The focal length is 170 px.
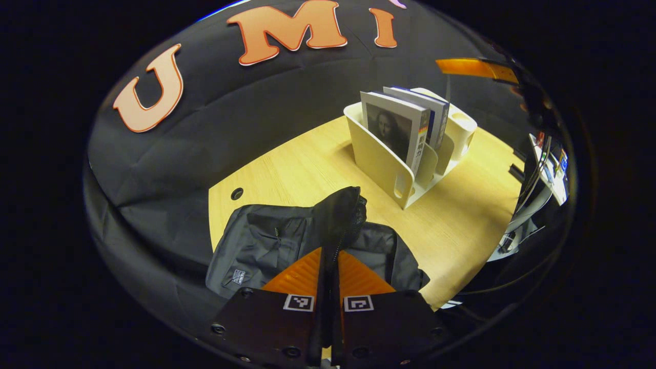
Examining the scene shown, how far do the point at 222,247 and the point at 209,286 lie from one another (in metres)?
0.120

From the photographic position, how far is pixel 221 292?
22.8cm

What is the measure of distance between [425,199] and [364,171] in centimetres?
19.3

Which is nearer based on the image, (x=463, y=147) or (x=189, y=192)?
(x=463, y=147)

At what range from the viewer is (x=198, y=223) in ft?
1.881

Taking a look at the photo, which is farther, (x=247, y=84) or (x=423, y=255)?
(x=247, y=84)

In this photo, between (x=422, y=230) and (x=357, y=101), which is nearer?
(x=422, y=230)

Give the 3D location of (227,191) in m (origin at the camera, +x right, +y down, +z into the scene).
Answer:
(-0.377, 0.017, 0.546)

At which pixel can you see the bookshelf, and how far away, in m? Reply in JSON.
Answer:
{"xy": [382, 164], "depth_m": 0.347}

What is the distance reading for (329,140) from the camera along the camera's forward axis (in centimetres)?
58.9

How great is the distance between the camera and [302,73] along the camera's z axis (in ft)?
1.391

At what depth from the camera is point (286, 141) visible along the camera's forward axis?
635 millimetres

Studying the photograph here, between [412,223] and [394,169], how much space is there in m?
0.155

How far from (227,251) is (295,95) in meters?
0.579

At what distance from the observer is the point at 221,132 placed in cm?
46.0

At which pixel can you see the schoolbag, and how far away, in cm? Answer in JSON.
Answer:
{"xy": [276, 240], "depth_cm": 30.7}

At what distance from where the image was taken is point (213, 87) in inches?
12.61

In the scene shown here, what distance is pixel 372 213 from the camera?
382 mm

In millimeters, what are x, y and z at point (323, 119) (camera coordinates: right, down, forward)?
(-13, -324, 635)
